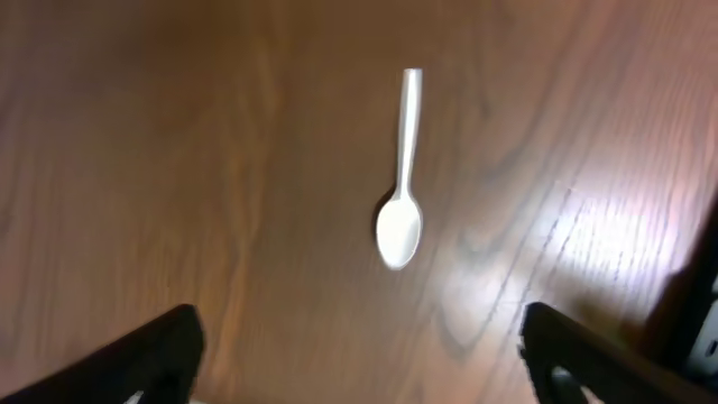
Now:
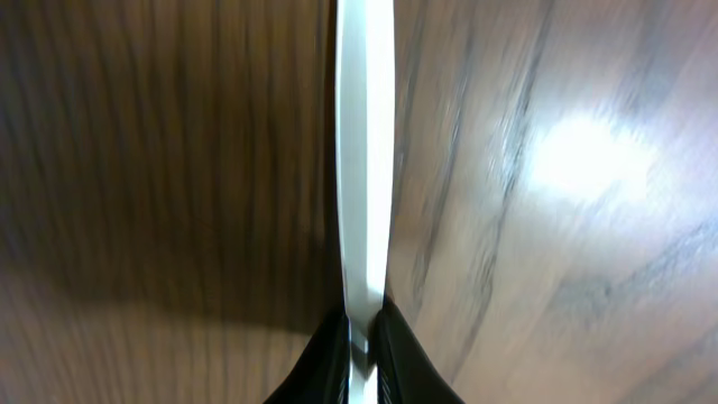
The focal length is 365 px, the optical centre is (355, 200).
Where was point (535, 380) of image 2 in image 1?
[476, 218]
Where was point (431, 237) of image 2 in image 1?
[435, 160]
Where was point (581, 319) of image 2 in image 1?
[485, 190]
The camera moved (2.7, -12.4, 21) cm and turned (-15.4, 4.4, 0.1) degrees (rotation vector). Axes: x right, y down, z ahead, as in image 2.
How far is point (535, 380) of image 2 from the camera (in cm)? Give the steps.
Same point in image 1: (476, 218)
Lens distortion: small
Without the rotation = (476, 218) rotated by (15.4, -4.4, -0.1) degrees = (448, 119)
Disparity in y = 119 - 380 = -261 px
Pixels from centre = 119 - 200 = -81 px
Depth = (focal length * move down - pixels from centre * move ahead) / disparity = (365 * (-12.4) - (-81) * 21) / (-261) = (-4526 - (-1701)) / (-261) = -2825 / (-261) = 10.8 cm
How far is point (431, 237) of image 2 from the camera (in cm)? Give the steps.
Same point in image 1: (435, 160)
Lens distortion: small
Without the rotation = (435, 160) rotated by (15.4, -4.4, -0.1) degrees = (410, 56)
Disparity in y = 56 - 237 = -181 px
Pixels from centre = 56 - 200 = -144 px
Depth = (focal length * move down - pixels from centre * move ahead) / disparity = (365 * (-12.4) - (-144) * 21) / (-181) = (-4526 - (-3024)) / (-181) = -1502 / (-181) = 8.3 cm
